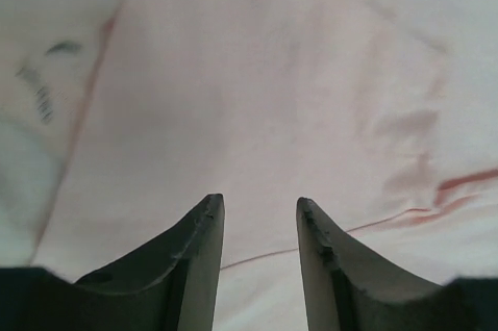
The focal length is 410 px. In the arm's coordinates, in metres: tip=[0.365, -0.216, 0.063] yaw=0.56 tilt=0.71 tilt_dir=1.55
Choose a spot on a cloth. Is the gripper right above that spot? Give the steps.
Cloth: at (382, 59)
Where the gripper would land: (213, 164)
Offset right in the picture ≈ 0.099 m
Offset up in the picture ≈ 0.048 m
Picture right, in the arm's axes = (cos(yaw), sin(yaw)) = (cos(0.56), sin(0.56)) = (0.847, 0.531)
Picture up, in the arm's axes = (-sin(yaw), cos(yaw)) = (-0.531, 0.847)
Move = offset right × picture right + offset up × picture up = 0.099 × (0.847, 0.531) + 0.048 × (-0.531, 0.847) = (0.058, 0.093) m
Goal = tip + move = (0.365, -0.216) + (0.058, 0.093) = (0.423, -0.123) m
Length of the move = √(0.058² + 0.093²) = 0.110 m
Lined up (within 0.02 m)? 0.110 ≥ 0.02, so no
